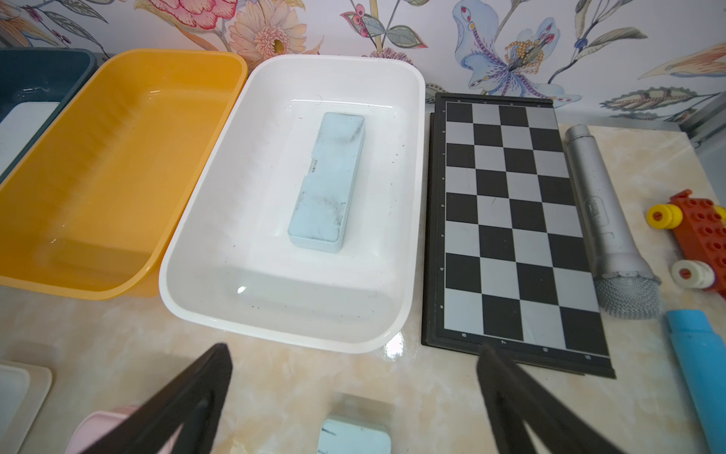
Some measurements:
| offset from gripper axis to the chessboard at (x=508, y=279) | 0.15m right, 0.08m down |
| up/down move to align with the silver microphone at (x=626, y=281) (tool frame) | 0.07m down |
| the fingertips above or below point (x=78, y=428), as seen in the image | above |
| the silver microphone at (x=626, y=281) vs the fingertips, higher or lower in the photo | higher |
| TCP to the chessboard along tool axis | 0.15m |
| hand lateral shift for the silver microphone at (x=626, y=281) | 0.26m right |
